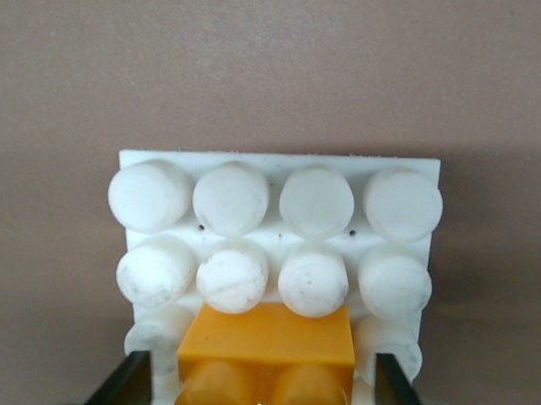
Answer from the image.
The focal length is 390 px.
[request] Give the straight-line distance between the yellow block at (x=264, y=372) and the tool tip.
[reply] Around 1.1 inches, I'd say.
